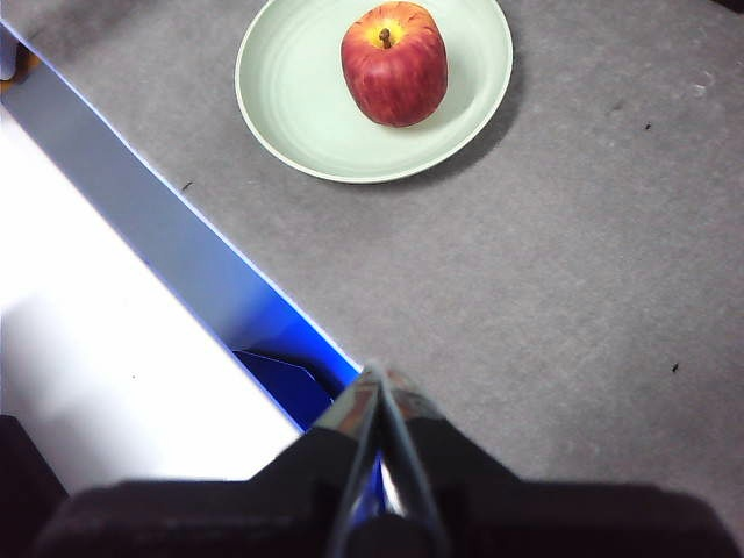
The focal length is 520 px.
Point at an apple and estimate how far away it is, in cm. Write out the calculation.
Position in the image: (393, 55)
Endpoints: (348, 84), (443, 45)
Span in the image = √((443 − 348)² + (84 − 45)²) = 103 px
Actual span ≈ 6.5 cm
Depth = focal length × actual span ÷ span in the image = 520 × 6.5 ÷ 103 = 32.8 cm
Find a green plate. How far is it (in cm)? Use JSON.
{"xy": [295, 101], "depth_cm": 40.0}
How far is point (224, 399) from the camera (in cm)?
33.3
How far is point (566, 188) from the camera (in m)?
0.35
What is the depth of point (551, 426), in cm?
30.9
